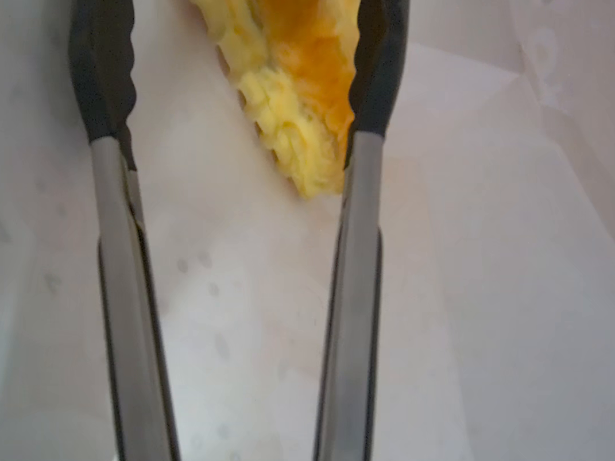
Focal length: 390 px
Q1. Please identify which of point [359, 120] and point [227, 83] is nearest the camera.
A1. Point [359, 120]

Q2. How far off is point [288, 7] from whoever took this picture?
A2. 7 in

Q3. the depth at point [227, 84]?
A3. 8 in

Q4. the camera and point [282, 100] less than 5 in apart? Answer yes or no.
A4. No

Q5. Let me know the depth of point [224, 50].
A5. 7 in

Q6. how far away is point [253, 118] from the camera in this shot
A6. 8 in

